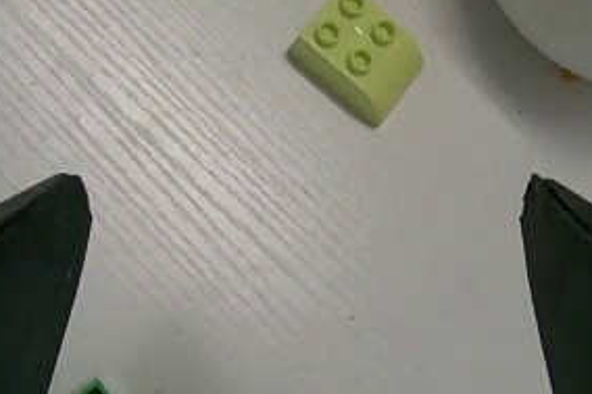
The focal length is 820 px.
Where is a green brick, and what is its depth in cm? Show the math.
Pixel: (353, 51)
Edge pixels: (315, 16), (404, 91)
Apparent size = √((404 - 315)² + (91 - 16)²) = 116 px
True size ≈ 4.6 cm
Distance = focal length × true size / apparent size = 820 × 4.6 / 116 = 32.5 cm
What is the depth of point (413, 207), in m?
0.32
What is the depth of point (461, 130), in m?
0.34
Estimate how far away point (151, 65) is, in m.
0.30
